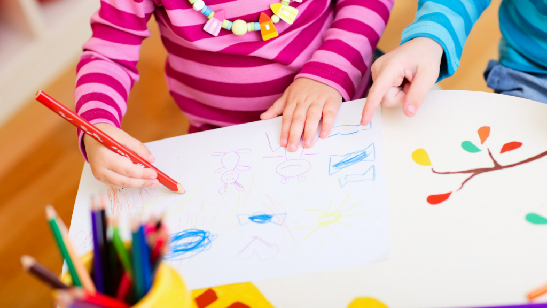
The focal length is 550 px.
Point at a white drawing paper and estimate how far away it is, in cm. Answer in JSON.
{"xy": [260, 200], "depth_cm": 53.7}
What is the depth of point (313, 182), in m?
0.539
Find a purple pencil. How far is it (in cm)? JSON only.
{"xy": [96, 249], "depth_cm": 38.5}
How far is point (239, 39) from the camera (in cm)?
69.5
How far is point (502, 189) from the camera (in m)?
0.497
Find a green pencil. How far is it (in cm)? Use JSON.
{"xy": [61, 244], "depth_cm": 38.6}
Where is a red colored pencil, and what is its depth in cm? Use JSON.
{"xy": [104, 139], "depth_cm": 53.8}
